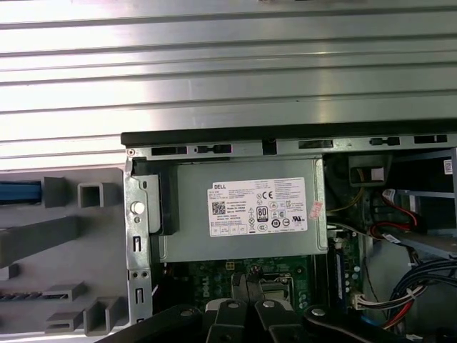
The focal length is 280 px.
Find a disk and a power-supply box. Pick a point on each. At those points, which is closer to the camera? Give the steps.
Disk: pixel (18, 191), depth ≈ 29.6 cm
Power-supply box: pixel (243, 214), depth ≈ 22.2 cm
Depths: 22.2 < 29.6
Answer: power-supply box
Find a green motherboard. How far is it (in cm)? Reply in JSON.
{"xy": [207, 269], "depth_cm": 35.8}
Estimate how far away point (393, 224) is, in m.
0.314
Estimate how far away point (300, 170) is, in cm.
22.3
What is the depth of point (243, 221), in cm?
22.2
